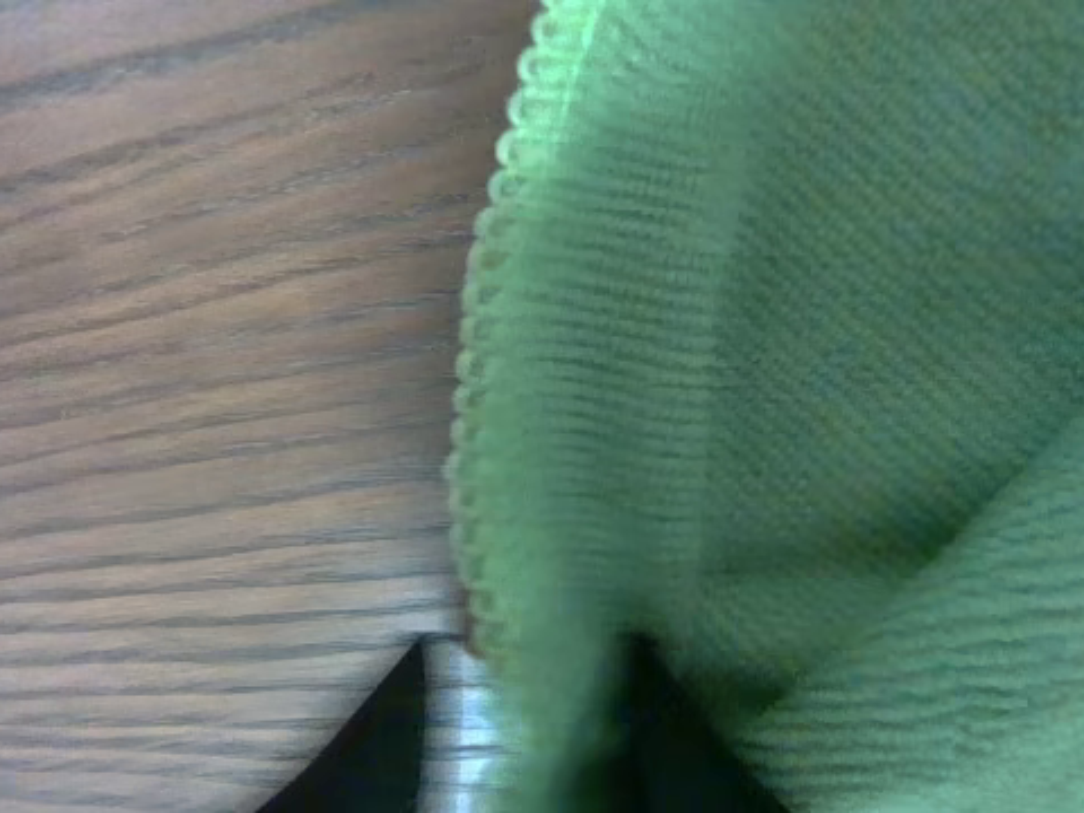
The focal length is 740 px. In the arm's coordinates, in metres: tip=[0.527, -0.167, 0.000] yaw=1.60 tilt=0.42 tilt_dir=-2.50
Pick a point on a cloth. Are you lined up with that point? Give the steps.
Cloth: at (850, 455)
Going straight down, the gripper lands at: (523, 663)
Offset right in the picture ≈ 0.039 m
Offset up in the picture ≈ 0.029 m
Picture right, in the arm's axes = (cos(yaw), sin(yaw)) = (cos(1.60), sin(1.60)) = (-0.029, 1.000)
Picture up, in the arm's axes = (-sin(yaw), cos(yaw)) = (-1.000, -0.029)
Move = offset right × picture right + offset up × picture up = 0.039 × (-0.029, 1.000) + 0.029 × (-1.000, -0.029) = (-0.030, 0.038) m
Goal = tip + move = (0.527, -0.167) + (-0.030, 0.038) = (0.497, -0.129) m
Distance to move = √((-0.030)² + 0.038²) = 0.048 m
Lined up (within 0.02 m)? 0.048 ≥ 0.02, so no
